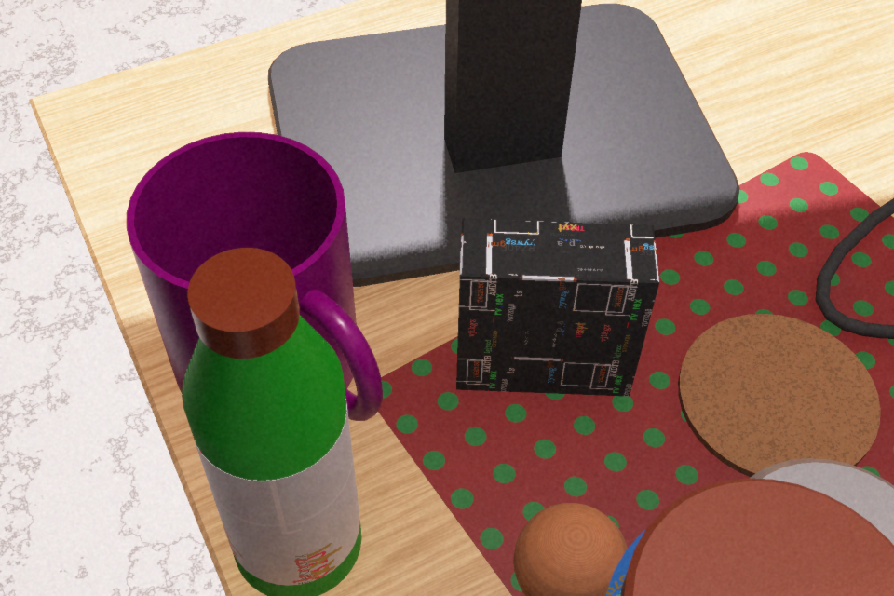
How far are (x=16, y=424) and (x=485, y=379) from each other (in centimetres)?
88.7

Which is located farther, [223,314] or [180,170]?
[180,170]

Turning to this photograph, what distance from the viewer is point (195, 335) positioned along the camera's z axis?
1.360 ft

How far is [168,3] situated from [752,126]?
49.82 inches

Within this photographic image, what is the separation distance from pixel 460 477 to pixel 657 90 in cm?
24.9

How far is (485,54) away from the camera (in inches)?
19.27

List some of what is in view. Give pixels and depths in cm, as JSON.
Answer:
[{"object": "ball", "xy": [568, 551], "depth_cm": 38.9}, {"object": "box", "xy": [553, 305], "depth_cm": 42.9}]

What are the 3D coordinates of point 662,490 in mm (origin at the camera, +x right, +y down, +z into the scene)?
(88, 79, 451)

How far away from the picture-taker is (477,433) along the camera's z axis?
46.7cm

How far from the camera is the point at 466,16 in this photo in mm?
470

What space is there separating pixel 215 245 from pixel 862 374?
289mm

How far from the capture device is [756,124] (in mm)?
584

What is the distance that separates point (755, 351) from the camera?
48.9cm

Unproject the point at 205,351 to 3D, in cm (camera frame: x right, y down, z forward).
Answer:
(-7.0, 1.6, 32.1)

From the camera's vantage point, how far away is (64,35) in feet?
5.260

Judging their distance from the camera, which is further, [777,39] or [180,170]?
[777,39]

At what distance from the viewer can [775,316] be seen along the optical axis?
0.501 meters

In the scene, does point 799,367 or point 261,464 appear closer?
point 261,464
